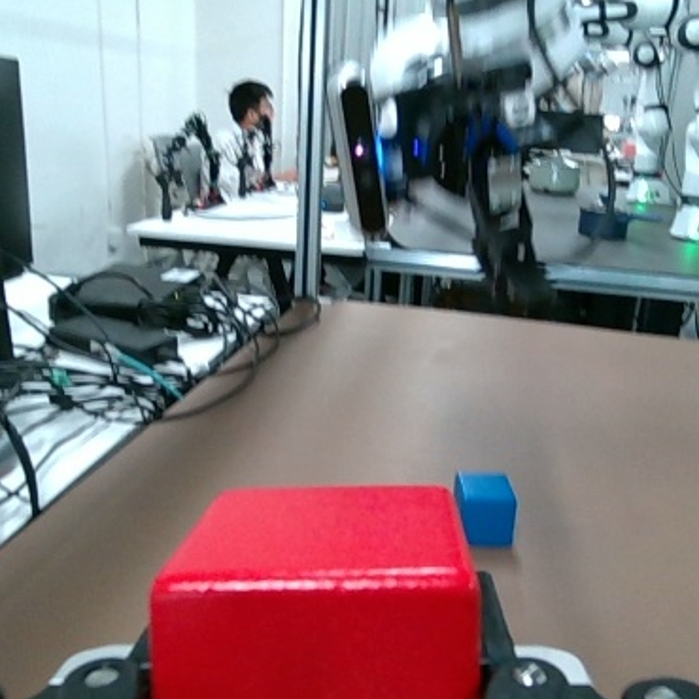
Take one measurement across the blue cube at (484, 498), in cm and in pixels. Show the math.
Real span: about 6.5 cm
Edges: (483, 544), (486, 472)
Apparent span = sqrt((486 - 483)^2 + (544 - 472)^2) = 72 px
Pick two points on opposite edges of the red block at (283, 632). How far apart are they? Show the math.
Real span: about 4.9 cm
Edges: (150, 632), (478, 632)
Apparent span = 478 - 150 = 328 px
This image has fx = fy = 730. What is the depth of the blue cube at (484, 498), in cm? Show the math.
Depth = focal length * real span / apparent span = 730 * 6.5 / 72 = 65.9 cm
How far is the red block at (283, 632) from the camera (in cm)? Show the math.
Depth = focal length * real span / apparent span = 730 * 4.9 / 328 = 10.9 cm
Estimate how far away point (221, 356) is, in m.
1.121
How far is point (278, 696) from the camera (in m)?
0.105
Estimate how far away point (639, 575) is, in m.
0.638
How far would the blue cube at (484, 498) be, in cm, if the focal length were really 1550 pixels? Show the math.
Depth = focal length * real span / apparent span = 1550 * 6.5 / 72 = 139.9 cm
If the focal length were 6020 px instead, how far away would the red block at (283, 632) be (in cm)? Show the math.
Depth = focal length * real span / apparent span = 6020 * 4.9 / 328 = 89.9 cm
